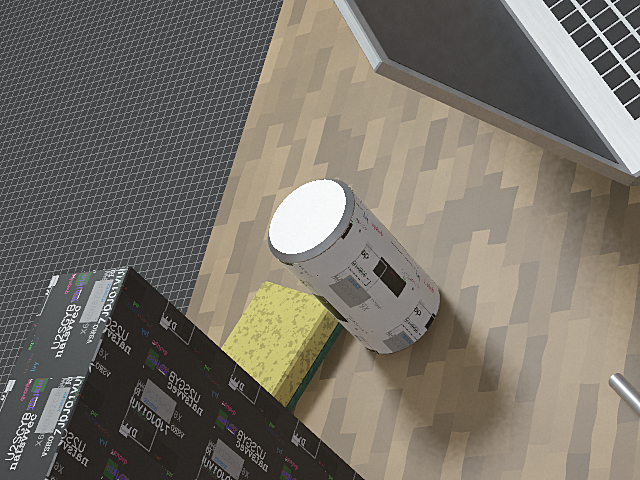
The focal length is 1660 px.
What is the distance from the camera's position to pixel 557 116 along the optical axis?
1.10 m

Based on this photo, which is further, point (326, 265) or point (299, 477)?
point (326, 265)

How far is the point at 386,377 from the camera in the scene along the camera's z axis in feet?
3.69

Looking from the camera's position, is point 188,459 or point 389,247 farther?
point 389,247

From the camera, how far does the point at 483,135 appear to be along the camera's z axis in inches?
47.65

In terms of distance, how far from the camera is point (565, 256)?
3.606 feet

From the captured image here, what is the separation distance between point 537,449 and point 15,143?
203.7 cm

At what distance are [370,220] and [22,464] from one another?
361 millimetres

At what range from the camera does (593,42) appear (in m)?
1.18

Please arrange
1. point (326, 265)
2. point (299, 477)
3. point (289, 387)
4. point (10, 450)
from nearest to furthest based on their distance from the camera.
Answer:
point (10, 450) < point (299, 477) < point (326, 265) < point (289, 387)

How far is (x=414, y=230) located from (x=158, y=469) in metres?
0.41

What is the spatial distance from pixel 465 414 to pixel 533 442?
59mm

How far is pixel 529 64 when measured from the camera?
1.16 m

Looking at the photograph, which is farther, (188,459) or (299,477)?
(299,477)

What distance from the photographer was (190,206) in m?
2.54

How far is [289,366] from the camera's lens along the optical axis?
3.760ft

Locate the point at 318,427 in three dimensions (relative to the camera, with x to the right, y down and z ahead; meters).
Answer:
(-0.001, 0.128, 1.132)

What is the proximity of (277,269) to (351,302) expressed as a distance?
6.78 inches

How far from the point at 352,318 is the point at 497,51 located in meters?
0.21

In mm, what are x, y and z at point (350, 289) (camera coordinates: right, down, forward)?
(20, 32, 1077)

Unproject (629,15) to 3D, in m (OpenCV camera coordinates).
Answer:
(0.219, -0.159, 1.180)

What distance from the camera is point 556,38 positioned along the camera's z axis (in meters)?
1.21

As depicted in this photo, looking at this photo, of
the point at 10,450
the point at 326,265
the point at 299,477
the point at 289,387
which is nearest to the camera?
the point at 10,450
